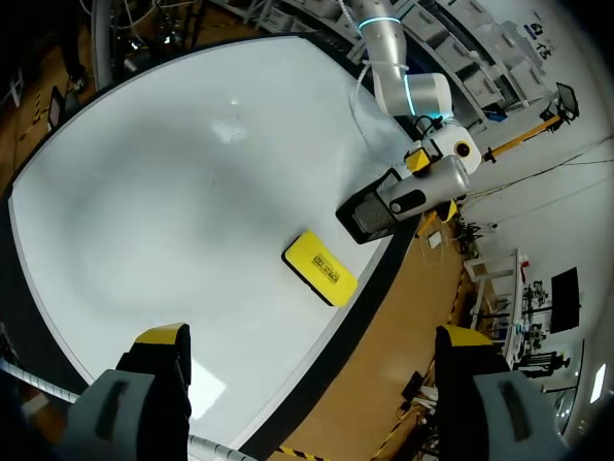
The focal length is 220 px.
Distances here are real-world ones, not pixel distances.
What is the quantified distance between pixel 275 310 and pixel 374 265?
0.19 meters

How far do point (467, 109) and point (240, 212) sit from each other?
2.26m

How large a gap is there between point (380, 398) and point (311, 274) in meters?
1.49

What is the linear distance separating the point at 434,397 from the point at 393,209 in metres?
1.93

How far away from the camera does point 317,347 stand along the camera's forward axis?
0.28m

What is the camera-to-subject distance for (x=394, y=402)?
1.16 metres

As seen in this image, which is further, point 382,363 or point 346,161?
point 382,363

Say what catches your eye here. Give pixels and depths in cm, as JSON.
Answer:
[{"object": "whiteboard", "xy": [165, 188], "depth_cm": 24.2}]

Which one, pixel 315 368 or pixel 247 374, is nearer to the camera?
pixel 247 374

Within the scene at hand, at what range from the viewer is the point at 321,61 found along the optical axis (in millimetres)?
498

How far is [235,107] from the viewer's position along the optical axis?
1.065 feet

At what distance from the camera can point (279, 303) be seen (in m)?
0.27

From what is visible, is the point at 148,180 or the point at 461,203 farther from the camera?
the point at 461,203

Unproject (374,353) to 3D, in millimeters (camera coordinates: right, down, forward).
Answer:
(437, 801, 1209)

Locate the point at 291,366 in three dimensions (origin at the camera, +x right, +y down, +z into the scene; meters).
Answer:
(-0.023, 0.184, 0.253)

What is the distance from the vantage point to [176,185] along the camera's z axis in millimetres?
251

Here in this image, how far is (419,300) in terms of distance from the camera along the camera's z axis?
1.52 meters

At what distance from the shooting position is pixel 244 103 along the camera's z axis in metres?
0.34
